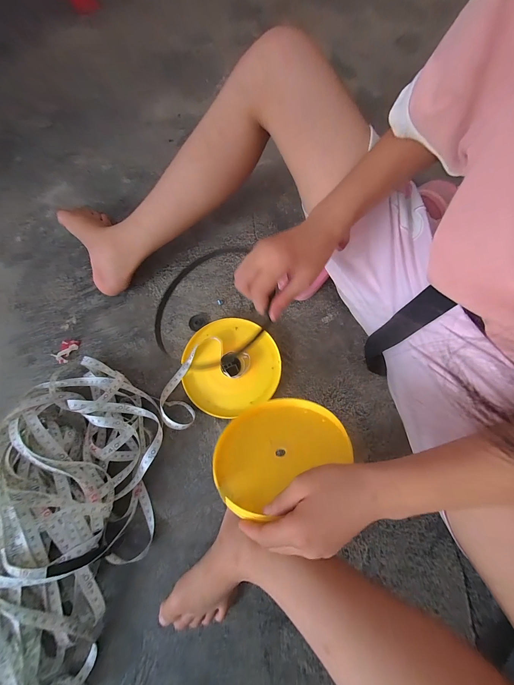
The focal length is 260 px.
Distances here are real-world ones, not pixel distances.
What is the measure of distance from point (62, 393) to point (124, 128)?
0.550 metres

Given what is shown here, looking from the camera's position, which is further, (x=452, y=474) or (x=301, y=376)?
(x=301, y=376)

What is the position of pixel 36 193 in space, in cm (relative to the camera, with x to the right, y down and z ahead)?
(-41.3, -27.9, 49.3)

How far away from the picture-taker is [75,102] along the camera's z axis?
1.877 ft

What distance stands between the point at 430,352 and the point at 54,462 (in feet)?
1.475

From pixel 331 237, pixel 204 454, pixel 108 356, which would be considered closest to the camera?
pixel 331 237

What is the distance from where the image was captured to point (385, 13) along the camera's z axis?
603 mm

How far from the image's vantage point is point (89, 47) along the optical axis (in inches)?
23.80

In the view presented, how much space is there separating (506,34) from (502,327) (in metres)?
0.189

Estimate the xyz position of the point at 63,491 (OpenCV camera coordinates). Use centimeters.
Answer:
(-23.2, 17.9, 31.7)

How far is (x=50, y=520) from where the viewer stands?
29.7cm

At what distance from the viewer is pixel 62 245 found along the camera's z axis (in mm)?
471

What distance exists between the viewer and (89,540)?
1.046 feet

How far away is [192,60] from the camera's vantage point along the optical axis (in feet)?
1.906

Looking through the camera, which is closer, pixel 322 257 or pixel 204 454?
pixel 322 257

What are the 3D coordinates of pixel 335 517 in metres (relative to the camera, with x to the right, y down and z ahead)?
(0.057, 0.128, 0.193)

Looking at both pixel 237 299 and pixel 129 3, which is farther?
pixel 129 3

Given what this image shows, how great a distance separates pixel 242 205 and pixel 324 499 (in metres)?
0.479

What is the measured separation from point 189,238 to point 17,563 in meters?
0.486

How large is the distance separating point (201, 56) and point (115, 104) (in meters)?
0.220

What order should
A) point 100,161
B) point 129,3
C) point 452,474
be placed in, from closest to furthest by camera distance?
point 452,474 → point 100,161 → point 129,3

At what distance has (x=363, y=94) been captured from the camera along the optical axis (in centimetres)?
54.5

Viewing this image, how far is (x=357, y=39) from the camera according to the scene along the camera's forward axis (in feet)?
1.961
